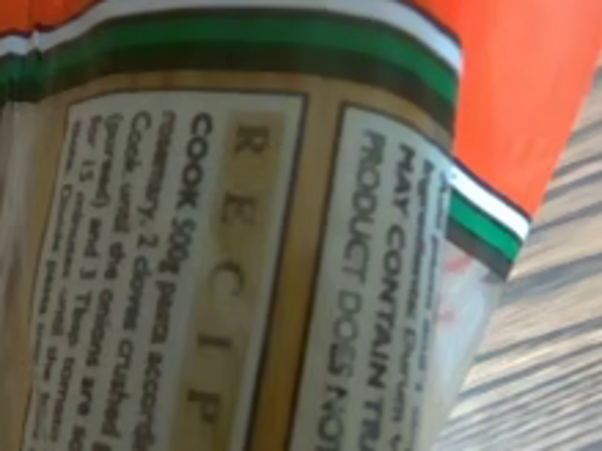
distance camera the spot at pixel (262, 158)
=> Approx. 5.3 cm.
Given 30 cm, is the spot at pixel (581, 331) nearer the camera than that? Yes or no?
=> Yes.
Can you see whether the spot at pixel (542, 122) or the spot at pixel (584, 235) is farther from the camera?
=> The spot at pixel (584, 235).
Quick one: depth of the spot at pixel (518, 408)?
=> Approx. 16.2 cm.
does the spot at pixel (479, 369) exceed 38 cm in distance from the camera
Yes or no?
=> No.
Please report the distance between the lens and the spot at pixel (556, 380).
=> Approx. 16.3 cm.
